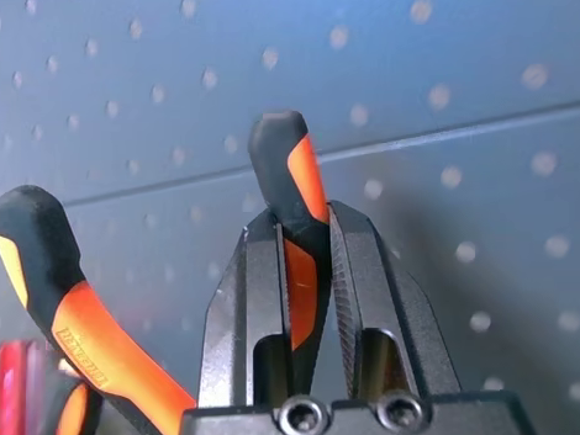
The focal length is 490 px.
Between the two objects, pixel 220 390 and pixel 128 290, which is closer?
pixel 220 390

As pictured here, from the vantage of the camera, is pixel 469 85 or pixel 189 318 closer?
pixel 469 85

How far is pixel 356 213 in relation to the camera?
0.11 metres

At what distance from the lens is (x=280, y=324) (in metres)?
0.09

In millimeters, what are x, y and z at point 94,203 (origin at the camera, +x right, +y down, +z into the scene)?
(-86, -6, 210)

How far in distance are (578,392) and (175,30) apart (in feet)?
0.57

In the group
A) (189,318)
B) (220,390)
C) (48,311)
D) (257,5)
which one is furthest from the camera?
(189,318)

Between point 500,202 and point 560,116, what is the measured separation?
0.092 ft

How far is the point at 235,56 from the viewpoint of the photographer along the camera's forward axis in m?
0.16

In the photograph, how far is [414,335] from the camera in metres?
0.08

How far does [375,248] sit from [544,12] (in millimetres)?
76

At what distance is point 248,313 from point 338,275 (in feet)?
0.07

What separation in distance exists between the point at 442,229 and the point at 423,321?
0.07 m

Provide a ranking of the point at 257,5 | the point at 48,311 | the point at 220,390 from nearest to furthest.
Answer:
the point at 220,390
the point at 48,311
the point at 257,5

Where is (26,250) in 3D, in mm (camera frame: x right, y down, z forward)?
(-59, 7, 107)

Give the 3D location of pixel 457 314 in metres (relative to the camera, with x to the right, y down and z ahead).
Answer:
(0.054, 0.031, 0.159)

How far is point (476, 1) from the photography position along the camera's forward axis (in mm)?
124

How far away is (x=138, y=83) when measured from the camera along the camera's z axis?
0.584 feet

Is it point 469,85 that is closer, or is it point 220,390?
point 220,390

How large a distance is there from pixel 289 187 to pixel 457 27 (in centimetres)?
6.7

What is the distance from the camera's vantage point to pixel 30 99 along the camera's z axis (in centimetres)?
20.5

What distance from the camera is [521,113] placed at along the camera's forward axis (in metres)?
0.13

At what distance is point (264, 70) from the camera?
0.16 m
